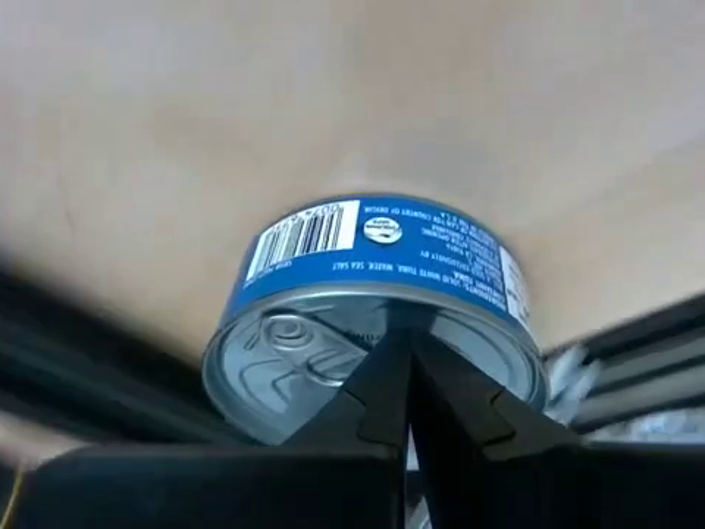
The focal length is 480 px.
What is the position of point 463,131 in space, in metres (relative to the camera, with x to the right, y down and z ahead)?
(0.022, -0.026, 0.094)

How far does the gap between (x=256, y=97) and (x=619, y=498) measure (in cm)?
8.7

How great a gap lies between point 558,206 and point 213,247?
8.6 centimetres

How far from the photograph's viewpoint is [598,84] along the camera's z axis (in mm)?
83

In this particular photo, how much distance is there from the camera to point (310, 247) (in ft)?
0.33

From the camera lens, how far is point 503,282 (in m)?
0.10

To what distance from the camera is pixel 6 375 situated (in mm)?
154

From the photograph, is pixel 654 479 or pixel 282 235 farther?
pixel 282 235

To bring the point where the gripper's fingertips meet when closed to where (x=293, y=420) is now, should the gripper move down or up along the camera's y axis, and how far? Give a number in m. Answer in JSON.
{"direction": "down", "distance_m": 0.021}

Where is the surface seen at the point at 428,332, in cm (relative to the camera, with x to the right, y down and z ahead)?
(1.6, 1.4, 10.0)

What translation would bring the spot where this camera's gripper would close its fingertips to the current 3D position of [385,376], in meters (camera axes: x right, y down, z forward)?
(-0.008, -0.002, -0.031)

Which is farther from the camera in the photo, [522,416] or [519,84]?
[519,84]

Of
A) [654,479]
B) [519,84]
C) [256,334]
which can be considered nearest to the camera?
[654,479]

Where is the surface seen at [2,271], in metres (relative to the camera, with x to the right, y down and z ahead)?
(-0.105, 0.002, 0.145)

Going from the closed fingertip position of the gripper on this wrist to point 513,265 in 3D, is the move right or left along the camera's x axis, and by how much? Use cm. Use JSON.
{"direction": "right", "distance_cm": 2.5}

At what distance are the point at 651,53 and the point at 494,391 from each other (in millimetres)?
63

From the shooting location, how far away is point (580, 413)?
0.16 metres

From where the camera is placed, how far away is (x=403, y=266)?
93mm

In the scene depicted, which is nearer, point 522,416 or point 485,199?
point 522,416

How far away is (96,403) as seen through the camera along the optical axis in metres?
0.16

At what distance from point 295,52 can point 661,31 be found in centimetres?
6.2

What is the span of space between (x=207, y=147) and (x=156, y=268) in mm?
47

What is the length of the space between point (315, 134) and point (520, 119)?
4.1cm

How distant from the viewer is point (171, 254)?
0.13 meters

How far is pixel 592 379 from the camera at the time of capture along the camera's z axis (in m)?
0.15

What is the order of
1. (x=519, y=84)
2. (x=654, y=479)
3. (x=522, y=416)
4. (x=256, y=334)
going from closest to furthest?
(x=654, y=479)
(x=522, y=416)
(x=519, y=84)
(x=256, y=334)

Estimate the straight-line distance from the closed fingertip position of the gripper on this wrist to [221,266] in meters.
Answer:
0.06
